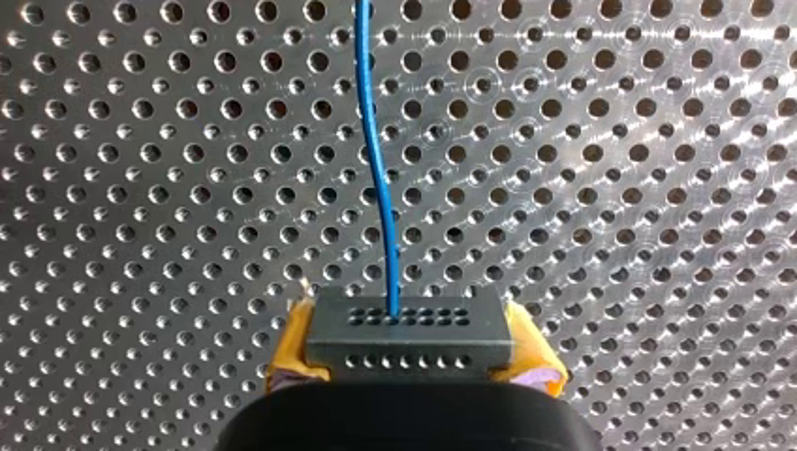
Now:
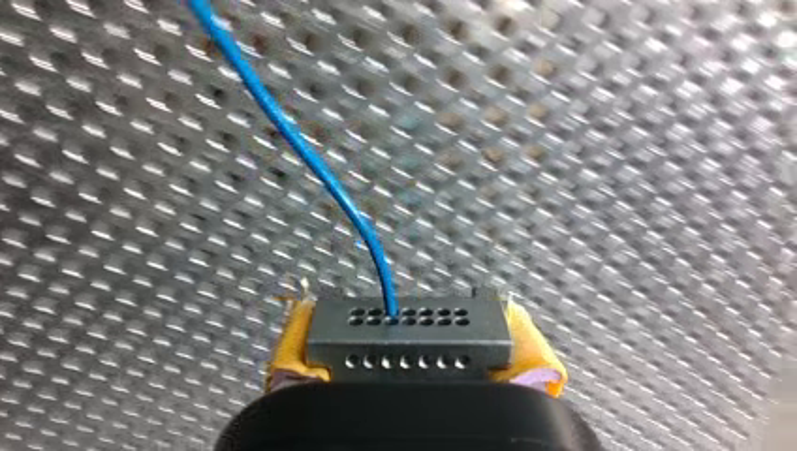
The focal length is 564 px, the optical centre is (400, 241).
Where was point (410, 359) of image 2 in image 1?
moved
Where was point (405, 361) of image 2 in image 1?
moved
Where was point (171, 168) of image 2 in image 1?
hidden
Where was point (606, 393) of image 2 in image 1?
out of view
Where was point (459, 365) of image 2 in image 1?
moved
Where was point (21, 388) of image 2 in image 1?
out of view
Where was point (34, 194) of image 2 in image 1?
hidden
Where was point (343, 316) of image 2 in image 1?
on the gripper
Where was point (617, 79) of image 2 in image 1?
out of view
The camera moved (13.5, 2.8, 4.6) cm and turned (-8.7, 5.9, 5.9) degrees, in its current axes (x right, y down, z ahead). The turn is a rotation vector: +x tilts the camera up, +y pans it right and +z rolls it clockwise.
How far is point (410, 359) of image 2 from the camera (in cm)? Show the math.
In image 1: it moved, so can't triangulate
Estimated depth ~ 11.2 cm
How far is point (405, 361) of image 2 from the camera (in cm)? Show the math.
In image 1: it moved, so can't triangulate
Estimated depth ~ 11.2 cm
